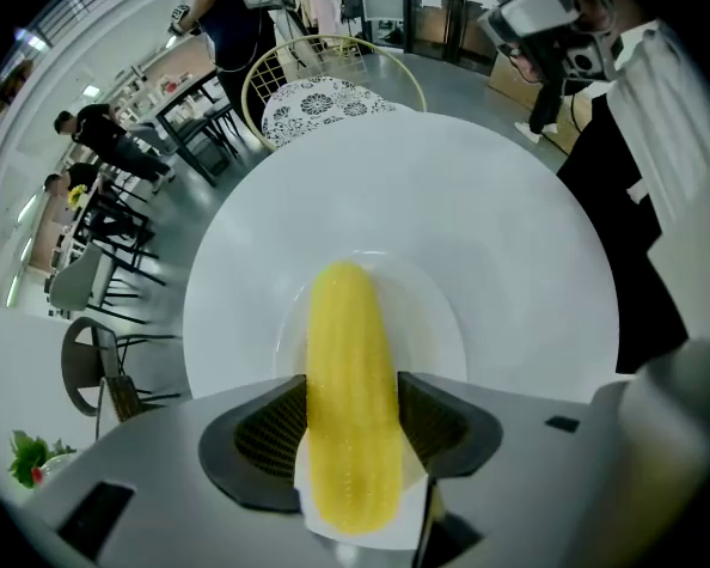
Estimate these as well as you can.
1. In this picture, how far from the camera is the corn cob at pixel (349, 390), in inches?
4 in
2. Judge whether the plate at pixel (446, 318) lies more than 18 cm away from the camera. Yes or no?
No
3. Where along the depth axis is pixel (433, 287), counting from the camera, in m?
0.12 m
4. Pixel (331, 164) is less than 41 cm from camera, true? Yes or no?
Yes
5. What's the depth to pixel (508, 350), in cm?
11 cm
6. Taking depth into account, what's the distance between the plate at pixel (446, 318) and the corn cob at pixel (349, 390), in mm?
75 mm
